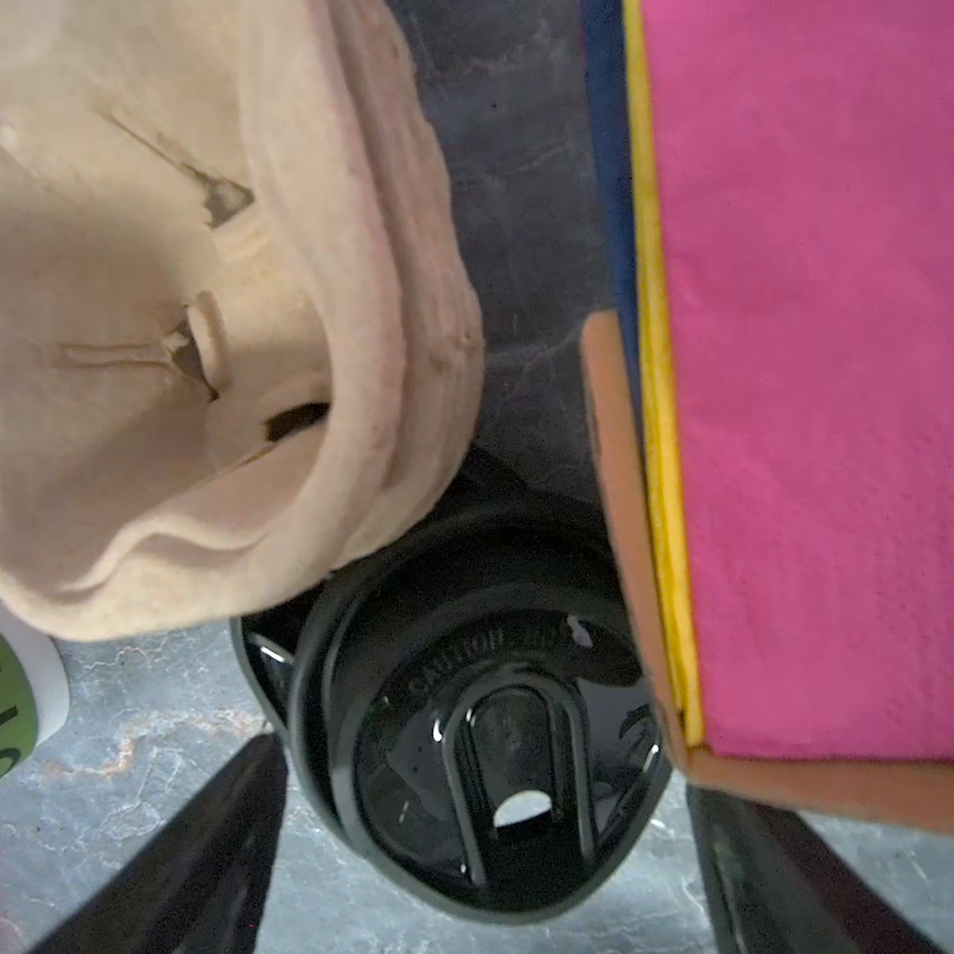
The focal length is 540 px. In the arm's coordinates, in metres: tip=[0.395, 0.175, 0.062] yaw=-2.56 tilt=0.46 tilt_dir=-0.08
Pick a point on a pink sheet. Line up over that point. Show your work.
Pink sheet: at (950, 184)
Spot straight below the gripper: (497, 741)
Gap right in the picture ≈ 0.055 m
Gap up in the picture ≈ 0.085 m
Picture right, in the arm's axes = (cos(yaw), sin(yaw)) = (cos(-2.56), sin(-2.56)) = (-0.836, -0.549)
Picture up, in the arm's axes = (-sin(yaw), cos(yaw)) = (0.549, -0.836)
Move = gap right * picture right + gap up * picture up = 0.055 * (-0.836, -0.549) + 0.085 * (0.549, -0.836) = (0.001, -0.101) m
Goal = tip + move = (0.395, 0.175) + (0.001, -0.101) = (0.396, 0.074) m
Length of the move = sqrt(0.001^2 + (-0.101)^2) = 0.101 m
Lined up before moving (within 0.02 m)? 0.101 >= 0.02, so no
